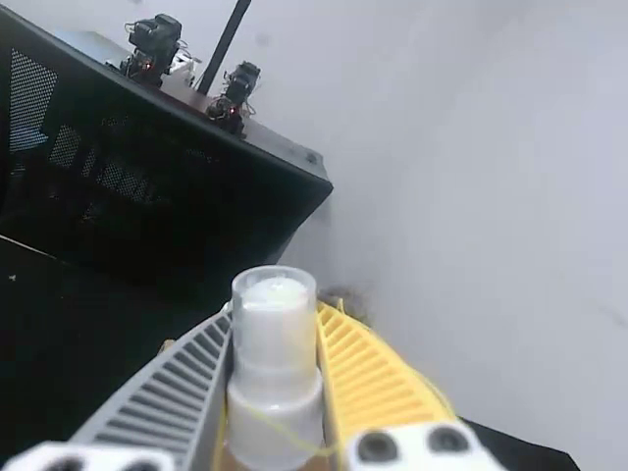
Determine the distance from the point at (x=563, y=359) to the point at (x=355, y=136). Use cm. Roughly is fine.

136 cm

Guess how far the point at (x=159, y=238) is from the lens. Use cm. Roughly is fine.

69 cm

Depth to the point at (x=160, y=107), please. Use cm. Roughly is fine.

56 cm

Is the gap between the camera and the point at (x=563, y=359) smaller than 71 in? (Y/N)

Y

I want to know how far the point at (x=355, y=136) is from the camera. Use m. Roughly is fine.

2.00 m

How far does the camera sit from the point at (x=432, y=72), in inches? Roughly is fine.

66 in

